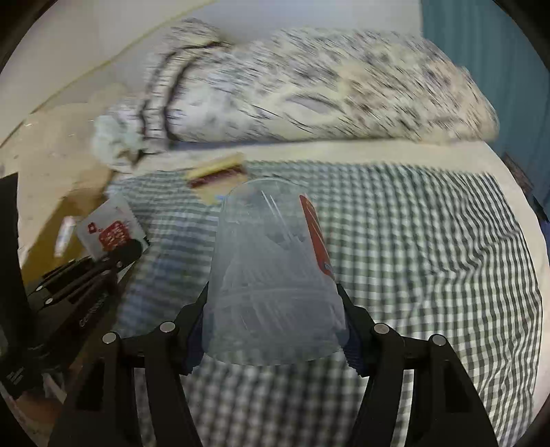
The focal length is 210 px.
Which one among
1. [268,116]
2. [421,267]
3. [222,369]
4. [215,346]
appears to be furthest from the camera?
[268,116]

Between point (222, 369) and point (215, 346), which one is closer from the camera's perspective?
point (215, 346)

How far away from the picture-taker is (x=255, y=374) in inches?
7.68

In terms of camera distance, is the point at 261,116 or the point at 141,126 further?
the point at 141,126

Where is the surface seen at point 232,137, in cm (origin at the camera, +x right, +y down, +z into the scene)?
(-9.8, -21.5, 44.8)

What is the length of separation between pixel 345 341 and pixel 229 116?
453mm

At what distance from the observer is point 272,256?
0.09 metres

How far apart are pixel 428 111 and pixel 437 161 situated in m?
0.12

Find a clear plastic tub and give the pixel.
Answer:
[268,261]

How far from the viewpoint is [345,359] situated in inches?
7.44

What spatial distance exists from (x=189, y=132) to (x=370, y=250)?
462 millimetres

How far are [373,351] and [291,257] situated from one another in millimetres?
51

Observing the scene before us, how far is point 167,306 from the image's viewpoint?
0.861 feet

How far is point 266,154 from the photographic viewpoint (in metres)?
0.45

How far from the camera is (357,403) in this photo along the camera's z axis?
15.5 cm

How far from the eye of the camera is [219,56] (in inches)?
16.98

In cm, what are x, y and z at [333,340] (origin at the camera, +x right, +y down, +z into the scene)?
(2.3, 4.3, 7.2)

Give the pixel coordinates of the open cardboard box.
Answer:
(65, 209)

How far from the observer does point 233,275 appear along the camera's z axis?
8.7 cm
